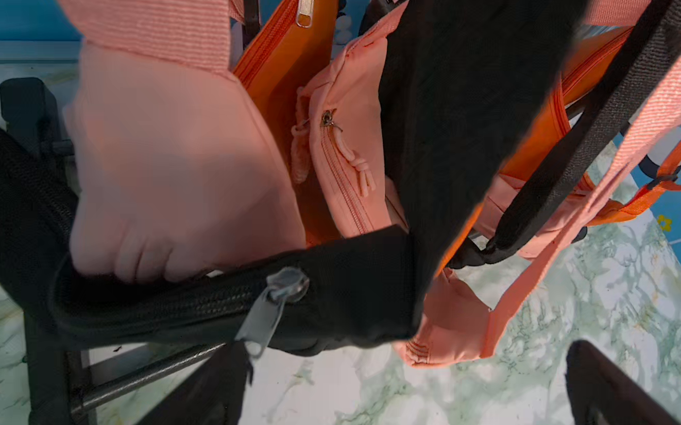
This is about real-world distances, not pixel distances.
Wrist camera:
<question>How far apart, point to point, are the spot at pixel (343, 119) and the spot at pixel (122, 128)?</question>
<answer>The distance is about 6.6 in.</answer>
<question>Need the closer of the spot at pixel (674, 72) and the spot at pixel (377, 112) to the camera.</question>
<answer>The spot at pixel (674, 72) is closer.</answer>
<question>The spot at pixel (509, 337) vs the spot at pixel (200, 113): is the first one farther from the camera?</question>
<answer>yes</answer>
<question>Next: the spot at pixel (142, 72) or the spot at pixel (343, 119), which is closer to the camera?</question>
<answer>That's the spot at pixel (142, 72).</answer>
